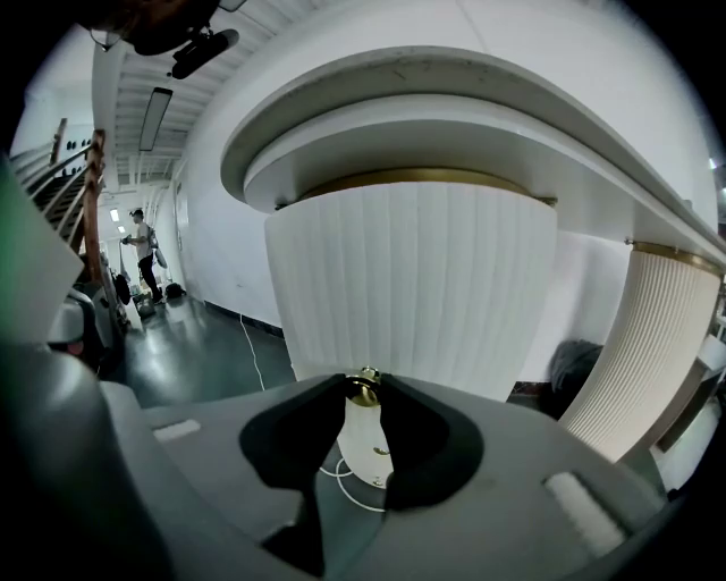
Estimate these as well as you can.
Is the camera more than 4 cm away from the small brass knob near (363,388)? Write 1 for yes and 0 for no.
1
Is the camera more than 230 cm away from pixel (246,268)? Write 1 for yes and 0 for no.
0
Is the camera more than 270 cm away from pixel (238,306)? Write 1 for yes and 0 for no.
0
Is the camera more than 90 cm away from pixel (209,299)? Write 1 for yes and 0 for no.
1
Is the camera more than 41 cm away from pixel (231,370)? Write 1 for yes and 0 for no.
1
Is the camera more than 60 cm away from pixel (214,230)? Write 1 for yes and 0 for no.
1
